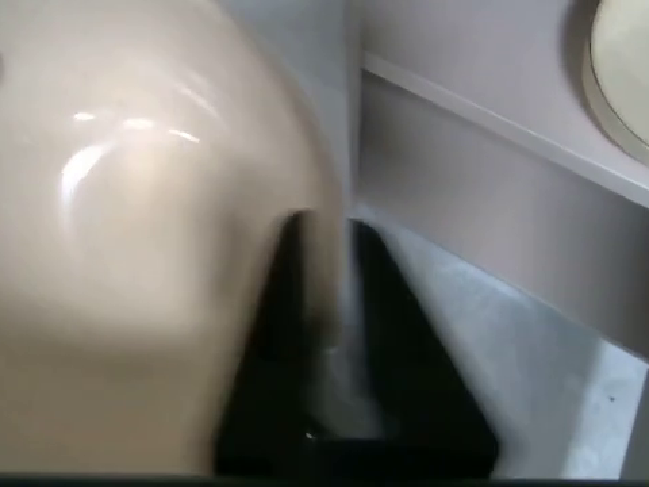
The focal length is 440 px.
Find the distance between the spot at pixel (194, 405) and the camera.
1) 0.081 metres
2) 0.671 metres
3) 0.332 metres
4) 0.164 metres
4
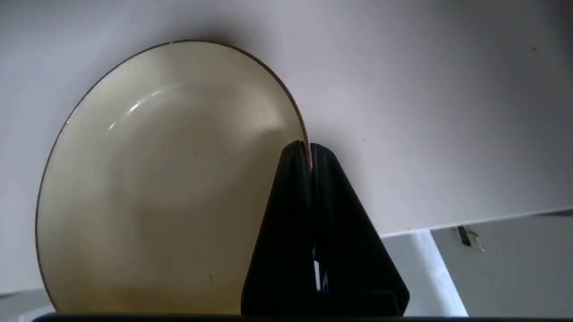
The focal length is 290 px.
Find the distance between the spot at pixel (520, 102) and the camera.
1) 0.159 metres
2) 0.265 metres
1
